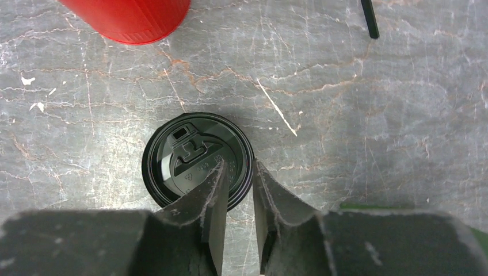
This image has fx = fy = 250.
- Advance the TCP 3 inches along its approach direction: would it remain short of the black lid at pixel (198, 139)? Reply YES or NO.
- NO
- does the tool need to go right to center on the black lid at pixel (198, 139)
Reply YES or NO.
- NO
